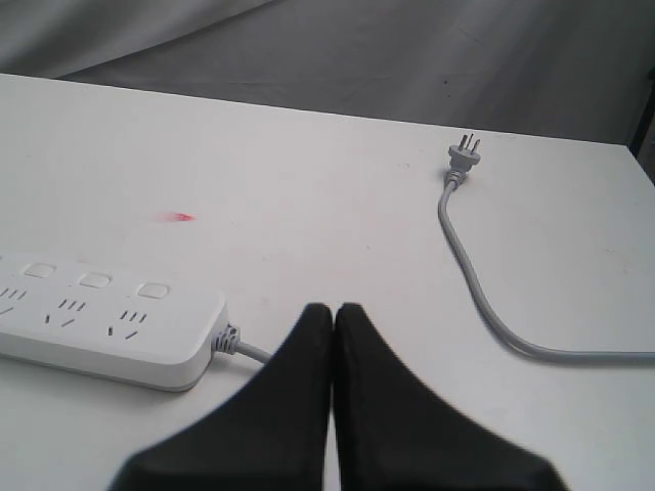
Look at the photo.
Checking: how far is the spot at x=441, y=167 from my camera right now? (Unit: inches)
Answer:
About 22.9 in.
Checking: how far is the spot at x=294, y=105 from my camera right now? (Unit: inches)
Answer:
About 49.0 in.
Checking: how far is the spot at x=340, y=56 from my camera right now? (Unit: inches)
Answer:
About 46.0 in.
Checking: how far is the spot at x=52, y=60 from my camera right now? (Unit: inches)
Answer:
About 48.6 in.
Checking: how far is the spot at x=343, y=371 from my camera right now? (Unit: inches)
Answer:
About 3.6 in.
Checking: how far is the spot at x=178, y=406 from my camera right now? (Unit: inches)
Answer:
About 11.9 in.
